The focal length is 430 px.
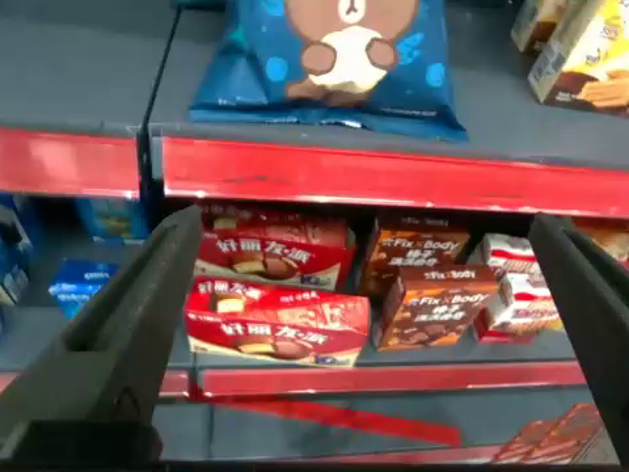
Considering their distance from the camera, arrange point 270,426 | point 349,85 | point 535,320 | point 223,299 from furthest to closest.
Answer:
point 270,426, point 535,320, point 223,299, point 349,85

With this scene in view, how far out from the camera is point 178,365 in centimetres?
67.9

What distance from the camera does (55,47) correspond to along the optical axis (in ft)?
1.139

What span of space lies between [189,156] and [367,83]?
13.5cm

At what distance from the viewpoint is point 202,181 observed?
0.315 metres

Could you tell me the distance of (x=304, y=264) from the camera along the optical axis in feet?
2.359

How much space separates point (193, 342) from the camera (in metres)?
0.660

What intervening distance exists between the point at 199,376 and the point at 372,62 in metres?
0.583

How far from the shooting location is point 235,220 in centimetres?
69.0

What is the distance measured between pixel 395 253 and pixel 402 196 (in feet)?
1.173

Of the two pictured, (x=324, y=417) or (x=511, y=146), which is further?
(x=324, y=417)

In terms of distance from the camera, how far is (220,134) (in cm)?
31.1

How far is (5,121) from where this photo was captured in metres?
0.291

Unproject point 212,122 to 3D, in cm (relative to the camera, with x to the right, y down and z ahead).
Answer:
(-7.2, -8.1, 31.3)

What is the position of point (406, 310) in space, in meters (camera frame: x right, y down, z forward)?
(0.144, 0.115, 0.664)

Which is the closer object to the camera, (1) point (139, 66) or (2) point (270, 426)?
(1) point (139, 66)

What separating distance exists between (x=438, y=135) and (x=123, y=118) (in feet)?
0.779

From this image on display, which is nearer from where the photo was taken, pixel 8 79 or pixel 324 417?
pixel 8 79

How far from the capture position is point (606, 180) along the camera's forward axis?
375 mm

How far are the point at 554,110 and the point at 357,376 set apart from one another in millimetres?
539

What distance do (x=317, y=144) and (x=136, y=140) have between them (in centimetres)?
12.5

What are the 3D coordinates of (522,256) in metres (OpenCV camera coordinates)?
(0.354, 0.035, 0.713)

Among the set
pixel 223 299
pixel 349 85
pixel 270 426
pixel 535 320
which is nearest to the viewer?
pixel 349 85
